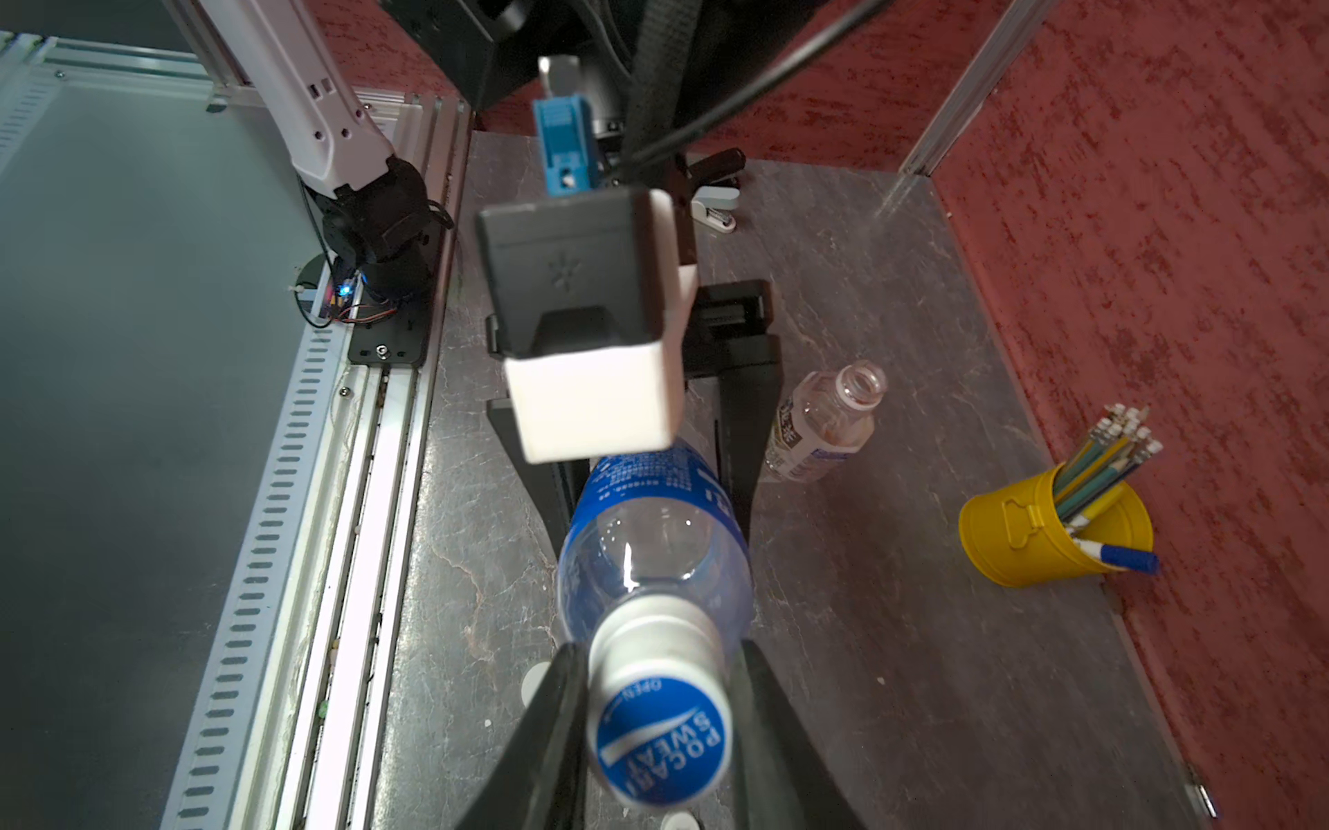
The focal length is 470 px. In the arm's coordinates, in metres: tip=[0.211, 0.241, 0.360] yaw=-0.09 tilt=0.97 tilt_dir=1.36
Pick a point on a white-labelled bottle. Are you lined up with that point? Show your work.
White-labelled bottle: pixel (819, 424)
Where the gripper would land if it went straight down: (659, 672)
Gap right in the picture ~ 0.143 m
Gap up in the picture ~ 0.148 m
Picture right, in the arm's axes = (cos(yaw), sin(yaw)) = (cos(-0.09), sin(-0.09)) = (0.996, -0.090)
Picture up, in the arm's axes = (-sin(yaw), cos(yaw)) = (0.090, 0.996)
Move = gap right * picture right + gap up * picture up = 0.143 * (0.996, -0.090) + 0.148 * (0.090, 0.996) = (0.156, 0.135) m
Target = tip + move = (0.211, 0.241) + (0.156, 0.135) = (0.367, 0.376) m
Length of the move = sqrt(0.156**2 + 0.135**2) = 0.206 m
Lined up (within 0.02 m)? 0.206 >= 0.02, so no
